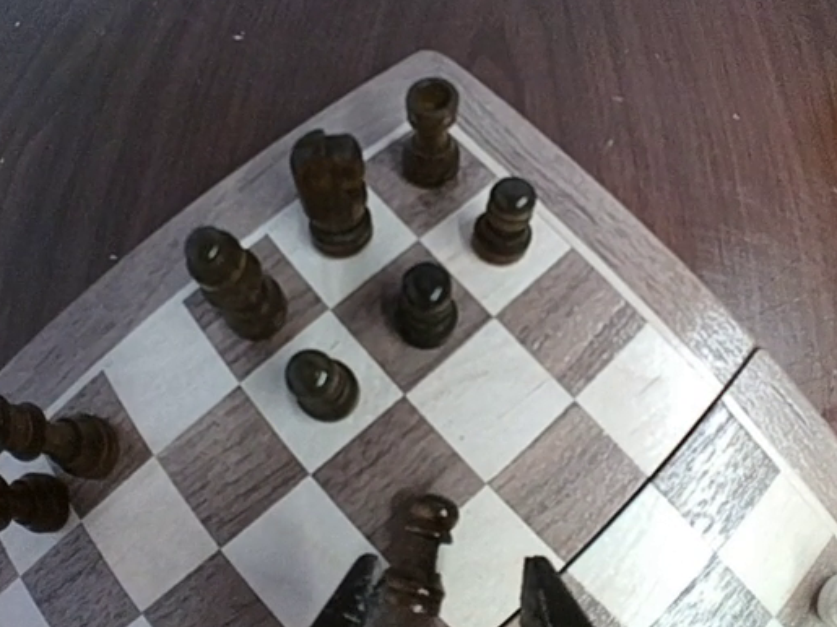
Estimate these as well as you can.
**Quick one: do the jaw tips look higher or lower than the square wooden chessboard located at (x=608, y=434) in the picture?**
lower

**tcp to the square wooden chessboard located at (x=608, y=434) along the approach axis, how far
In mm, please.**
43 mm

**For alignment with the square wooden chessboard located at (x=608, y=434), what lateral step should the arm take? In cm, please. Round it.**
4 cm to the right

